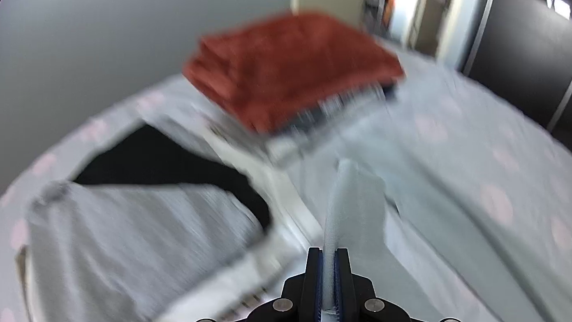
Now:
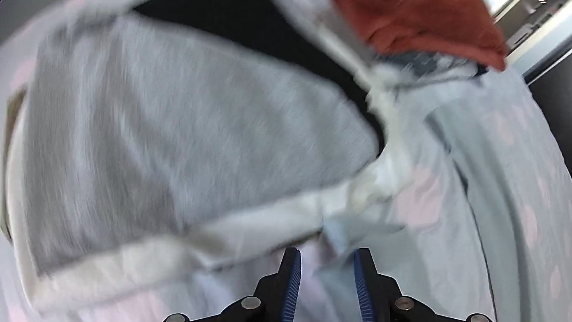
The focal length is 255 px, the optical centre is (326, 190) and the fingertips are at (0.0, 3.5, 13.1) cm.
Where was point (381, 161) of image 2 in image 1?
[280, 226]
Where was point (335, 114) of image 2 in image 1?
[221, 207]
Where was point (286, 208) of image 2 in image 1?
[209, 289]
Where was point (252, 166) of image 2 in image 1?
[170, 268]
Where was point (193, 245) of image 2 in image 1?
out of view
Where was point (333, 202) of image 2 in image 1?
[245, 273]
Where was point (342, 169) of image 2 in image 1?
[236, 247]
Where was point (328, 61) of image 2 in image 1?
[214, 166]
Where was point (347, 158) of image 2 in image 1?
[237, 237]
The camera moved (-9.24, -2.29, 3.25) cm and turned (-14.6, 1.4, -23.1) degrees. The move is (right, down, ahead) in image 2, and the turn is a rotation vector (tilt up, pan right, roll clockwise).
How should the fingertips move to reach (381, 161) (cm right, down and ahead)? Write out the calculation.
In image 1: (280, 226)
Lens distortion: small
Without the rotation = (280, 226) rotated by (14.6, -1.4, 23.1) degrees = (276, 140)
Shift in x = 276 - 381 = -105 px
Pixels from centre = 276 - 326 = -50 px
Depth = (focal length × move right - pixels from centre × move ahead) / shift = (255 × (-9.24) - (-50) × 3.25) / (-105) = (-2356.2 - (-162.5)) / (-105) = -2193.7 / (-105) = 20.9 cm
Right of the camera = (x - centre x) × depth / focal length = (381 - 326) × 20.9 / 255 = 4.5 cm
Down from the camera = (y - centre y) × depth / focal length = (161 - 190) × 20.9 / 255 = -2.4 cm
From the fingertips = (right, down, depth) - fingertips = (4.5, -2.4, 20.9) - (0.0, 3.5, 13.1) = (4.5, -5.9, 7.8) cm
Between the fingers? no
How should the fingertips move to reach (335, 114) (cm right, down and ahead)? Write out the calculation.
In image 1: (221, 207)
Lens distortion: too large to triangulate
Depth ≈ 17.2 cm
Right of the camera ≈ 0.6 cm
Down from the camera ≈ -5.3 cm
From the fingertips = (right, down, depth) - fingertips = (0.6, -5.3, 17.2) - (0.0, 3.5, 13.1) = (0.6, -8.8, 4.1) cm
Between the fingers? no
